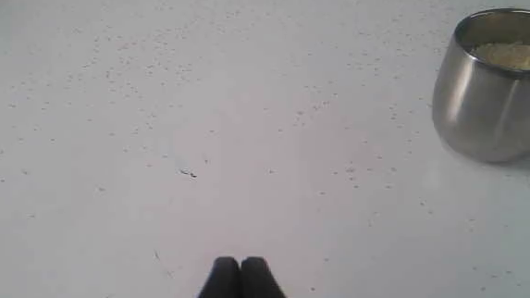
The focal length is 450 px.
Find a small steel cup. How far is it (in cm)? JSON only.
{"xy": [481, 97], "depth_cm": 25.9}
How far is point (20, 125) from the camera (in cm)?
38.7
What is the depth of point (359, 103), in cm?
35.1
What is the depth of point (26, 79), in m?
0.44
